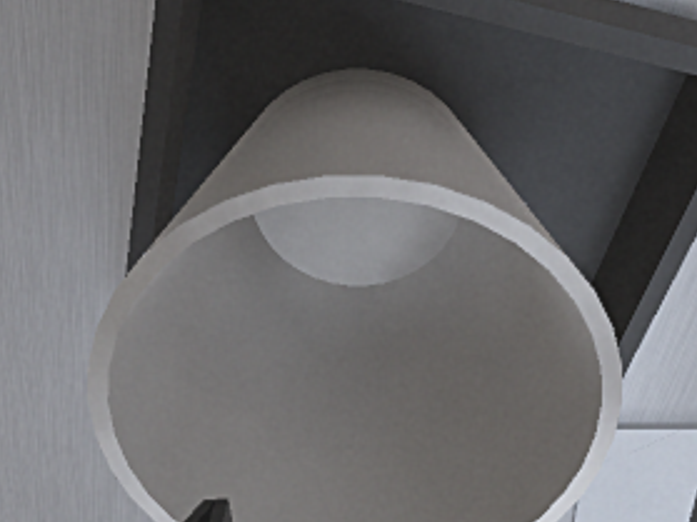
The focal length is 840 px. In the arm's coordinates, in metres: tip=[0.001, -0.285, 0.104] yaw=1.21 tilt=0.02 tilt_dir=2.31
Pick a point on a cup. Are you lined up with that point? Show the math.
Cup: pixel (358, 350)
Where the gripper would land: (418, 200)
Error right in the image ~ -0.016 m
Error up in the image ~ -0.026 m
Image right, in the arm's axes = (cos(yaw), sin(yaw)) = (cos(1.21), sin(1.21)) = (0.353, 0.936)
Image up, in the arm's axes = (-sin(yaw), cos(yaw)) = (-0.936, 0.353)
Move = error right * image right + error up * image up = -0.016 * (0.353, 0.936) + (-0.026) * (-0.936, 0.353) = (0.019, -0.024) m
Goal = tip + move = (0.001, -0.285) + (0.019, -0.024) = (0.020, -0.309) m
Length of the move = sqrt(0.019**2 + (-0.024)**2) = 0.031 m
Lined up (within 0.02 m)? 0.031 >= 0.02, so no
